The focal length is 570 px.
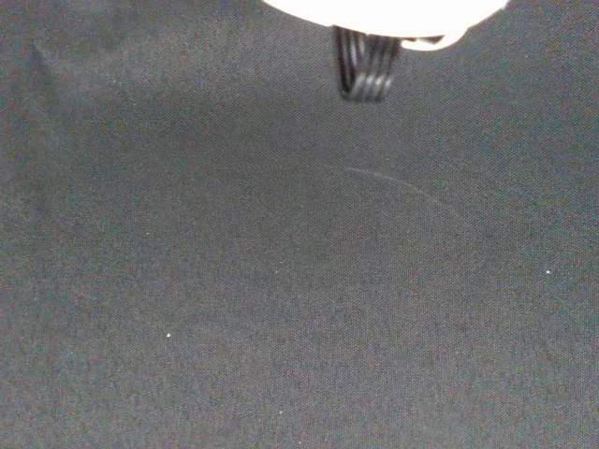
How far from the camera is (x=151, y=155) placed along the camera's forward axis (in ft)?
0.726

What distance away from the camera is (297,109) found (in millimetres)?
218

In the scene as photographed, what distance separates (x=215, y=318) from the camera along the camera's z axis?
0.224 m

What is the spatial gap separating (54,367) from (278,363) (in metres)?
0.088

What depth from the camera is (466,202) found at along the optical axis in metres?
0.218

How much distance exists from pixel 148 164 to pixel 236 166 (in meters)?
0.034

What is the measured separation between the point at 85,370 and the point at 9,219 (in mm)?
66

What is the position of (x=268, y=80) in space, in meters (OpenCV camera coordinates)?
(-0.013, -0.055, 0.218)

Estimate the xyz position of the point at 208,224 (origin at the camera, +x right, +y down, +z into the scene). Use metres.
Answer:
(-0.037, -0.001, 0.222)

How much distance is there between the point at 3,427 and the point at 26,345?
0.116 ft

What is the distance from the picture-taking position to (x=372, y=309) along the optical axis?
0.729 feet

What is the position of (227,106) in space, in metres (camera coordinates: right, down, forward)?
(-0.028, -0.046, 0.219)

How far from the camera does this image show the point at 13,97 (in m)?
0.222

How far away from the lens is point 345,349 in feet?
0.733

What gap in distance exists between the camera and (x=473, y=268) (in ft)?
0.721

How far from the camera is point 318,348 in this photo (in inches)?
8.81

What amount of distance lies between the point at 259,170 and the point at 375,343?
81 millimetres

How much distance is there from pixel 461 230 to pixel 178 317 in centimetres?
11.5
